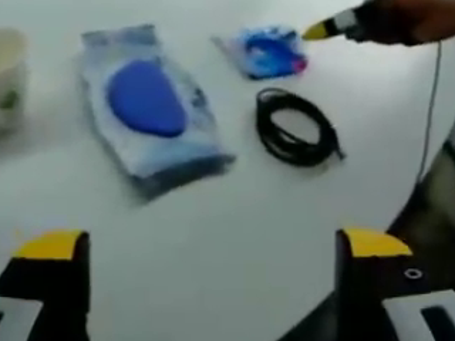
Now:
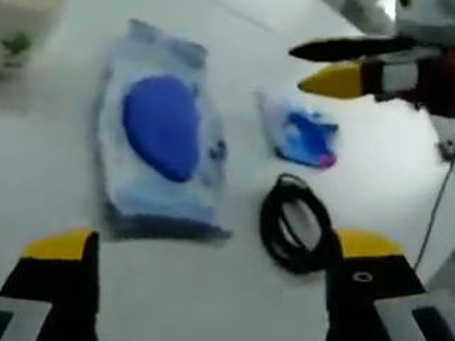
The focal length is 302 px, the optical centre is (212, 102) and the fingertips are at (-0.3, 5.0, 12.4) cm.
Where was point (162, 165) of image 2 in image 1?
[159, 129]
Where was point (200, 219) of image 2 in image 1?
[206, 155]
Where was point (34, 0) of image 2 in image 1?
[5, 62]
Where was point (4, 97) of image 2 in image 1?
[20, 143]
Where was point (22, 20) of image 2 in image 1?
[4, 81]
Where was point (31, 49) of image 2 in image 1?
[21, 97]
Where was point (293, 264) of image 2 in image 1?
[299, 159]
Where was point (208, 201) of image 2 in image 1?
[206, 139]
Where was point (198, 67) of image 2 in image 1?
[153, 42]
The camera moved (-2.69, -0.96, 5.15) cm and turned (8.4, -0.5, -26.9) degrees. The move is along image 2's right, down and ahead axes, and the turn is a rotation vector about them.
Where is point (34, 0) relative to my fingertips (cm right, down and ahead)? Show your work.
Match in image 1: (5, 62)
Lens distortion: too large to triangulate
Estimated depth ≈ 18.0 cm
Right of the camera ≈ -12.7 cm
Down from the camera ≈ -7.3 cm
Offset = (right, down, depth) - fingertips = (-12.7, -7.3, 18.0) - (-0.3, 5.0, 12.4) = (-12.4, -12.3, 5.6) cm
Would the fingertips close on that exact spot? no
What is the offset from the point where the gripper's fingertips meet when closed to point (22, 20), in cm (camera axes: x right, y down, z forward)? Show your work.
Match in image 1: (4, 81)
Lens distortion: too large to triangulate
Estimated depth ≈ 16.1 cm
Right of the camera ≈ -12.3 cm
Down from the camera ≈ -5.3 cm
Offset = (right, down, depth) - fingertips = (-12.3, -5.3, 16.1) - (-0.3, 5.0, 12.4) = (-12.0, -10.3, 3.7) cm
Would the fingertips close on that exact spot? no
